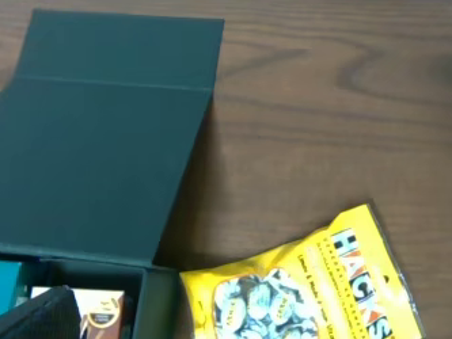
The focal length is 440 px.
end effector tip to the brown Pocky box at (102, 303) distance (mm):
295
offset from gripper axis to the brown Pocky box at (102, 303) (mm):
144 left, 173 down
